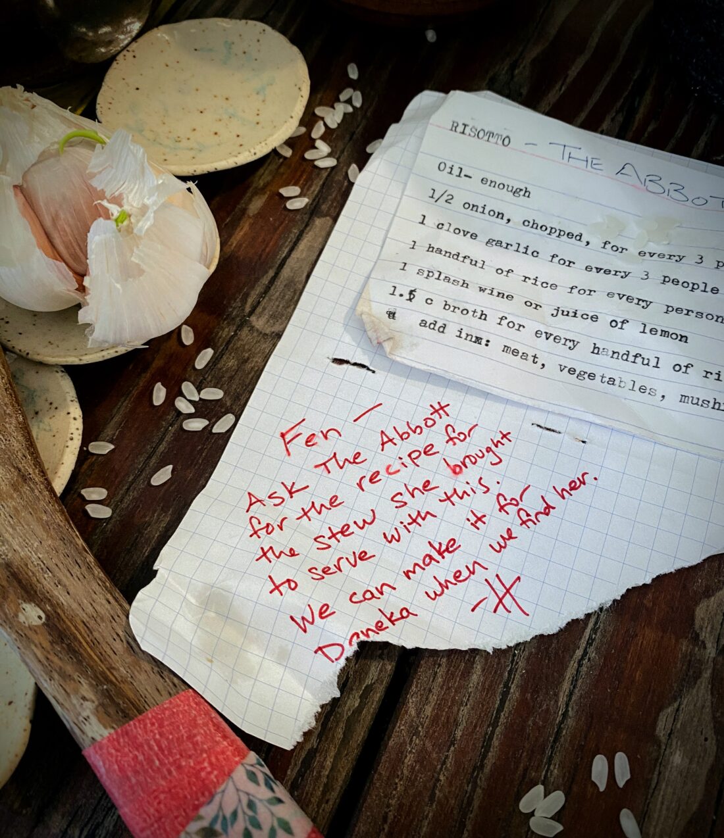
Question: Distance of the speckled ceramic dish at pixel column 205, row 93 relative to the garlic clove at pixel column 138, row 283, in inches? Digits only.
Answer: 3

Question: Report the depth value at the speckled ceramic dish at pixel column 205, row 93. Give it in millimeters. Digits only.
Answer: 338

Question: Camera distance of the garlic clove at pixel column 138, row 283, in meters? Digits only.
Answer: 0.29

